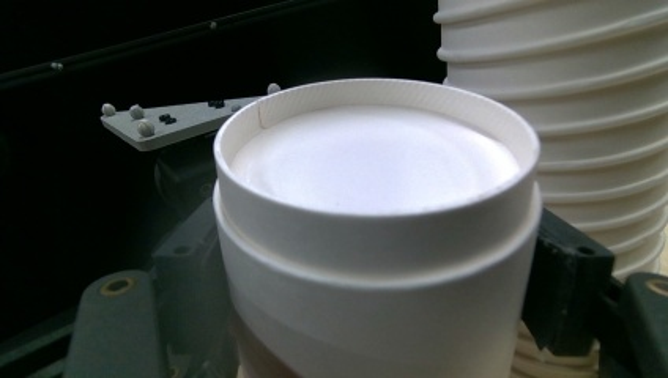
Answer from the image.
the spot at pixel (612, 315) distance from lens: 67 millimetres
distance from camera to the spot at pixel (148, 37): 1055 millimetres
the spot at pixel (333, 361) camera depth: 63 millimetres
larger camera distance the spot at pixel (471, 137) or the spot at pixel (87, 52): The spot at pixel (87, 52)
